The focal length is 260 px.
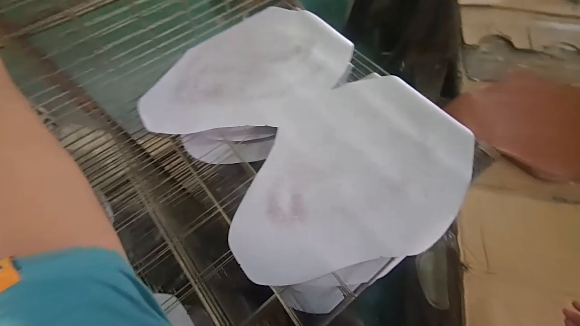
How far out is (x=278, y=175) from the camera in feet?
1.71

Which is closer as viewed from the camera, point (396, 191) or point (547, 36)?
point (396, 191)

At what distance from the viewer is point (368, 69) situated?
652mm

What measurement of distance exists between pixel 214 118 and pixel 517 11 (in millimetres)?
1372

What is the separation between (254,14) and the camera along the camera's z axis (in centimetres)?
70.8

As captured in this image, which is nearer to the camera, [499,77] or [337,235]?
[337,235]

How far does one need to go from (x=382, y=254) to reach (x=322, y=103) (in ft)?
1.11

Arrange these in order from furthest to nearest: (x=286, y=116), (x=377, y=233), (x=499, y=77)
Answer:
(x=499, y=77) > (x=286, y=116) > (x=377, y=233)

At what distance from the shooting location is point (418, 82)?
173.1 centimetres

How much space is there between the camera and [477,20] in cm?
103.7

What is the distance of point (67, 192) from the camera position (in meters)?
0.25

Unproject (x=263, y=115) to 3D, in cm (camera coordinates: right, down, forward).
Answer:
(-6.1, -10.8, 59.6)

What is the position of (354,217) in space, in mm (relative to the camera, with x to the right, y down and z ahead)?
(117, 100, 472)

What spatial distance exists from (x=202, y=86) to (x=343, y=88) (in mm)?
338

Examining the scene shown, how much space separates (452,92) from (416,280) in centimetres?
85.2

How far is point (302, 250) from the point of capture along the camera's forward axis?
0.47m

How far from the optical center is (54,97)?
0.55 metres

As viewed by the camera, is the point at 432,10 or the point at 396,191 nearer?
the point at 396,191

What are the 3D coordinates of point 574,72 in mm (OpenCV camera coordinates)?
(965, -307, 870)

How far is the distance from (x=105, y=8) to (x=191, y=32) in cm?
18.3

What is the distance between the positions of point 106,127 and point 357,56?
2.187 feet

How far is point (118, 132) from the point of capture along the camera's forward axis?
705mm

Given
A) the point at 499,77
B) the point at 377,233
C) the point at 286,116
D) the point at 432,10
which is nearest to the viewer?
the point at 377,233
